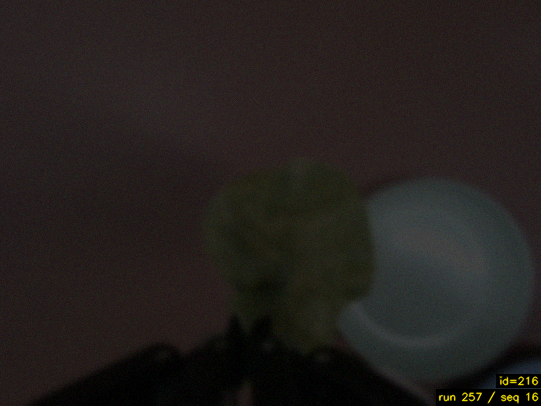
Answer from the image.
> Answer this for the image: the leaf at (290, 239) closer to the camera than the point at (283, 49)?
yes
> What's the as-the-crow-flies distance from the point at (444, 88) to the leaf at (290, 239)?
around 288 millimeters
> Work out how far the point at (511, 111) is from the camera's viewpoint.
around 332 millimeters
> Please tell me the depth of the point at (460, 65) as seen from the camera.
around 333 millimeters
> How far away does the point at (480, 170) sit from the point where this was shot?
around 337 millimeters
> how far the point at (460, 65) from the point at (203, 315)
around 379 millimeters
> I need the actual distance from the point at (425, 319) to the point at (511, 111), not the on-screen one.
around 231 millimeters
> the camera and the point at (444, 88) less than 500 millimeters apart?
yes
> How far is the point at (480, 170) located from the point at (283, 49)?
around 240 millimeters
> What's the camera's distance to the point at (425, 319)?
around 338 millimeters
